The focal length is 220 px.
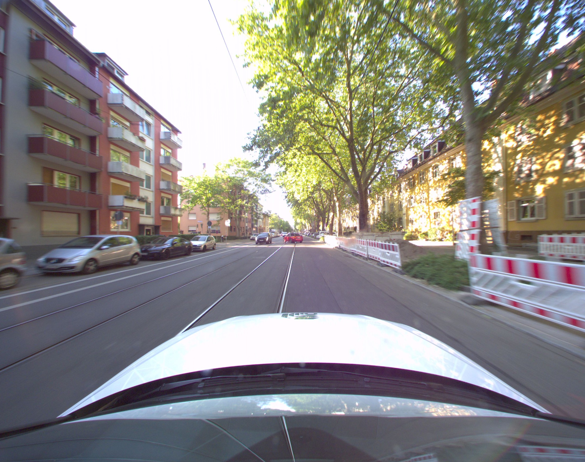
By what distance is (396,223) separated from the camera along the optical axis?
3957 cm

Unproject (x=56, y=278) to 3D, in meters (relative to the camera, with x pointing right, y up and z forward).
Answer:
(-8.80, -1.74, 8.01)

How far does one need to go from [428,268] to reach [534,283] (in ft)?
10.8

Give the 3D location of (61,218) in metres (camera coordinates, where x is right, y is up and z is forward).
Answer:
(-15.84, 0.77, 14.77)

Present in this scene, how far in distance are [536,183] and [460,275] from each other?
1689 centimetres

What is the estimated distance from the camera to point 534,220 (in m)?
16.0

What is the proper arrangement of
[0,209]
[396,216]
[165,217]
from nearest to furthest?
1. [0,209]
2. [165,217]
3. [396,216]

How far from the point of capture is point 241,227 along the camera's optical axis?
198 feet

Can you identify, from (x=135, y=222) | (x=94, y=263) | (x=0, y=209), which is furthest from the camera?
(x=135, y=222)

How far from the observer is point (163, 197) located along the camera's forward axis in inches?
995

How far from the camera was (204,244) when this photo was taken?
1994cm

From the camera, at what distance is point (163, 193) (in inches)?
991

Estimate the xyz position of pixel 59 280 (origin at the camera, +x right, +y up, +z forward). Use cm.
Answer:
(-831, -177, 768)

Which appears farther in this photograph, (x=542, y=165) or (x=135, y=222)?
(x=135, y=222)

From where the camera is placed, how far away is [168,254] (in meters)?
14.2

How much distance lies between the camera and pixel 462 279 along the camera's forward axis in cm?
567

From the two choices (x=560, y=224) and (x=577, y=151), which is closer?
(x=577, y=151)

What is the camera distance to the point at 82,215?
1609 centimetres

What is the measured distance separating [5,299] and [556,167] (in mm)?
26657

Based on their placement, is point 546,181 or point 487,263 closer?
point 487,263

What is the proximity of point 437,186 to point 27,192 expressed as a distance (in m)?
36.2

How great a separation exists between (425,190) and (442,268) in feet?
89.4

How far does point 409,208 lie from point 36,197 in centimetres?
3907
